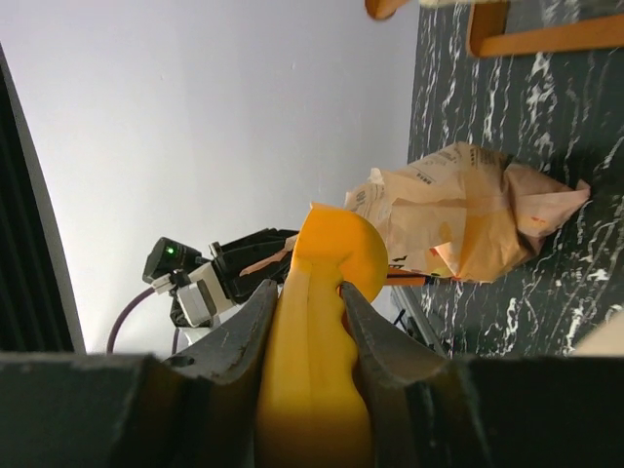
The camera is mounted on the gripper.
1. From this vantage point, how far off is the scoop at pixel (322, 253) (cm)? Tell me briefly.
I'd say 17.2 centimeters.
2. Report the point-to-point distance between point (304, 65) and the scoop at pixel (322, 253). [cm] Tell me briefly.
Just about 81.3 centimeters.
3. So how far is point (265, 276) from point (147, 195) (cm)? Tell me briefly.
Close to 67.9 centimeters.
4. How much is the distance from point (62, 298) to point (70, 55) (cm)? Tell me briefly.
About 110.5 centimeters, straight-line.
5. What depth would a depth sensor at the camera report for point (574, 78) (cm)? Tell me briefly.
Roughly 34.9 centimeters.
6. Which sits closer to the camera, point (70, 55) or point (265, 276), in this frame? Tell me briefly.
That's point (265, 276).
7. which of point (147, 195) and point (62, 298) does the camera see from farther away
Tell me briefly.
Point (62, 298) is further.
